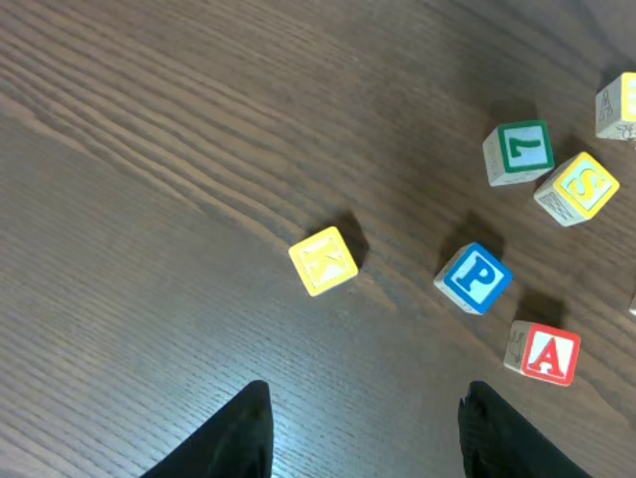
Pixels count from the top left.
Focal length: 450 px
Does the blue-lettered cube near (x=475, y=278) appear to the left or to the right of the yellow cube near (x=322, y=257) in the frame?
right

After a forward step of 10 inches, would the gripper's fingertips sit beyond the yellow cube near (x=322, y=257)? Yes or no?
yes

